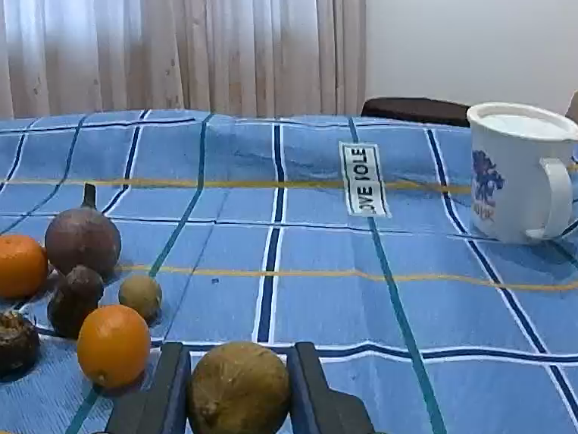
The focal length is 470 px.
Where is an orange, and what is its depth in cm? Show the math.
Position in the image: (113, 338)
Edge pixels: (113, 305), (113, 388)
Apparent span = 388 - 305 = 83 px
Real span ≈ 3.8 cm
Depth = focal length × real span / apparent span = 470 × 3.8 / 83 = 21.5 cm
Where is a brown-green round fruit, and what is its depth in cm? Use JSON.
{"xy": [239, 393], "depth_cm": 10.2}
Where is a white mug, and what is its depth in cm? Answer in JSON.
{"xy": [521, 146], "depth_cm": 28.9}
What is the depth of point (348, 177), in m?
0.422
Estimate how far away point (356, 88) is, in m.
2.396
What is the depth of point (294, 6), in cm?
196.4
